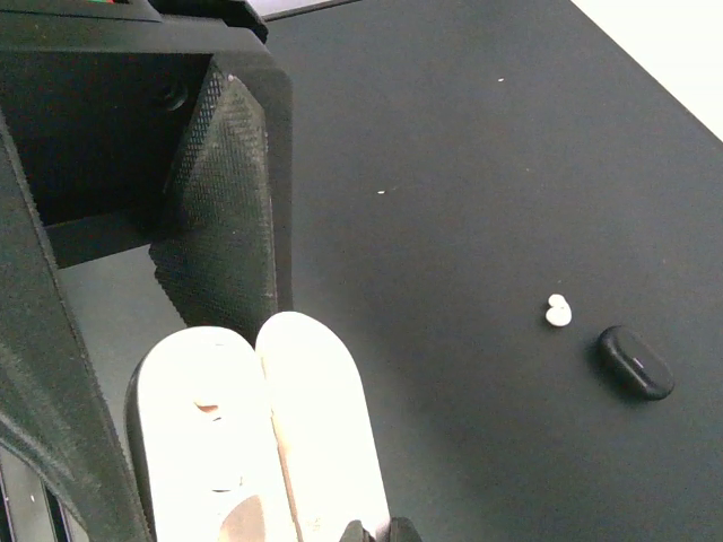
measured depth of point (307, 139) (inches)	19.4
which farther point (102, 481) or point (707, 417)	point (707, 417)
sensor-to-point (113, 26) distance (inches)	3.6
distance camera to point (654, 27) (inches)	23.4
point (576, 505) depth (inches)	13.8
